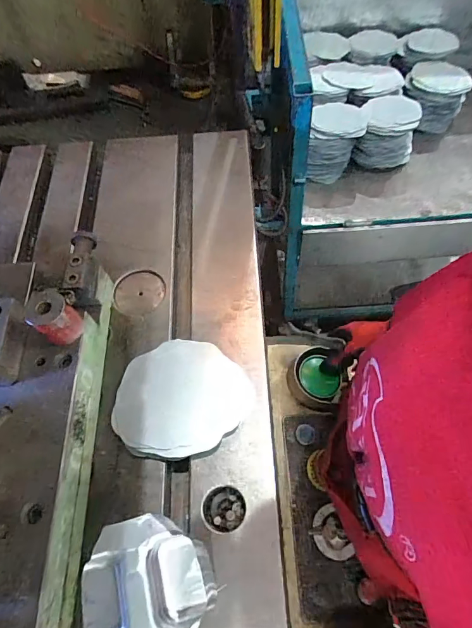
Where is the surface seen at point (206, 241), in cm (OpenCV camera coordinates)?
(-5.3, -13.2, 71.3)

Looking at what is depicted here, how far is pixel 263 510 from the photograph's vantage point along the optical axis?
0.49 metres

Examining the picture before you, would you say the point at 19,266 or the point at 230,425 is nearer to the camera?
the point at 230,425

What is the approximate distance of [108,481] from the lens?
1.679 feet

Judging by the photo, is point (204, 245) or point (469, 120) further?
point (469, 120)

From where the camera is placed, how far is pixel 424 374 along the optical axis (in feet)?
0.90

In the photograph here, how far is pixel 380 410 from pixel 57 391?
37.9cm

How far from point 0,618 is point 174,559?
17.9cm

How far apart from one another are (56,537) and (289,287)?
1.17 metres

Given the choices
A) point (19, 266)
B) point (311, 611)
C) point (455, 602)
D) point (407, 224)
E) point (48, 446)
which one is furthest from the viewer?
point (407, 224)

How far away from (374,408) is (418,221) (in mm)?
903

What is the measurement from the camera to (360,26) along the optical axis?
111.4 cm

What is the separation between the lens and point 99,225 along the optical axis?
0.69m

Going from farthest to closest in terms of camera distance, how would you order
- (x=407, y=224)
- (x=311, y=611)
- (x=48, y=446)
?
(x=407, y=224)
(x=311, y=611)
(x=48, y=446)

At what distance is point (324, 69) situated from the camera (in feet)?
3.53

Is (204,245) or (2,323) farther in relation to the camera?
(204,245)

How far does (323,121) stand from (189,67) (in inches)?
61.20

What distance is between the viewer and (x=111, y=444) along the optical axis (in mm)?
529

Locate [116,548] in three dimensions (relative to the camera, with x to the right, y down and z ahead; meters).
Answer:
(-0.113, 0.222, 0.374)

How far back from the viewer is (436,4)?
1.04m

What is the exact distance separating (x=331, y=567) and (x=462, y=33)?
133.3 centimetres

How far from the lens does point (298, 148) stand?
835mm

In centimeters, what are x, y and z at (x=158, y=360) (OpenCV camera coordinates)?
(-10.8, 6.5, 55.2)
